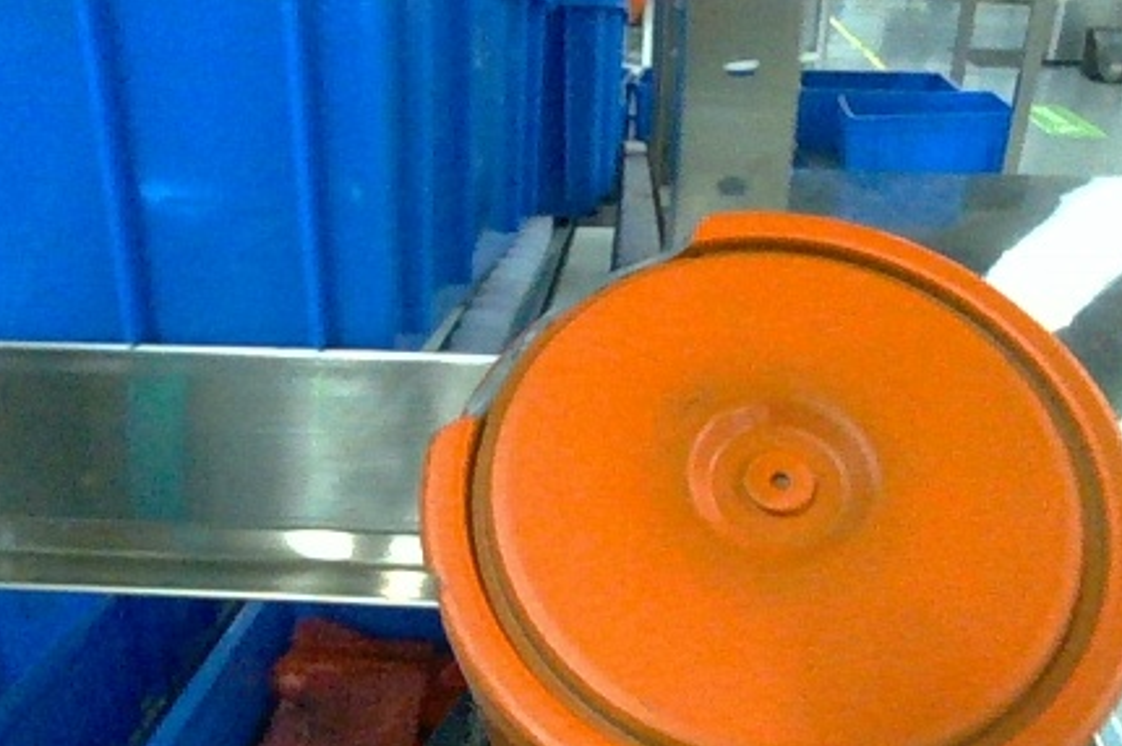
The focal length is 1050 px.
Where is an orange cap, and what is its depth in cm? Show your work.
Pixel: (791, 554)
Endpoints: (511, 741), (1082, 370)
Size in the image = sqrt((1082 - 511)**2 + (741 - 370)**2) = 681 px
Actual size ~ 4.4 cm
Depth = focal length * actual size / size in the image = 1050 * 4.4 / 681 = 6.8 cm
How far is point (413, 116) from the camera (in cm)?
35.7
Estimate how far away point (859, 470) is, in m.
0.07
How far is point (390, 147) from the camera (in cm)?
34.4
